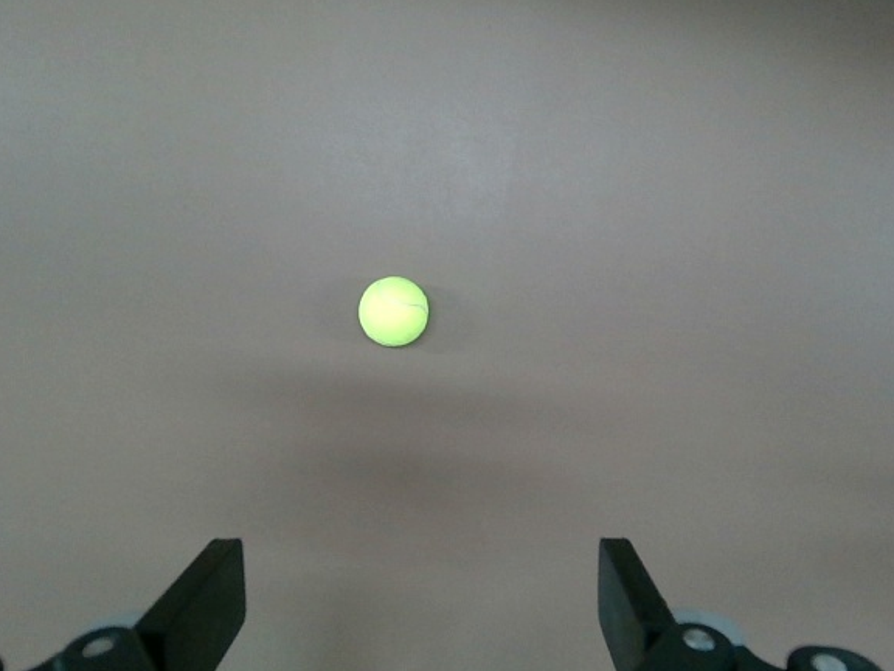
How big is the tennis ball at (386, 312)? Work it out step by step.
Actual size ≈ 6.7 cm
Endpoints: (357, 312), (429, 312)
Size in the image = 429 - 357 = 72 px
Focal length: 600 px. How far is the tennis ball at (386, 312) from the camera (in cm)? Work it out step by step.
Distance = focal length × actual size / size in the image = 600 × 6.7 / 72 = 55.8 cm
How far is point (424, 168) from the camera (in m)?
0.596
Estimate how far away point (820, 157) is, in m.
0.600
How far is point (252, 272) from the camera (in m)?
0.605
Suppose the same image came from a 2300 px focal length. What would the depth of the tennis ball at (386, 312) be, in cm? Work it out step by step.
Distance = focal length × actual size / size in the image = 2300 × 6.7 / 72 = 214.0 cm
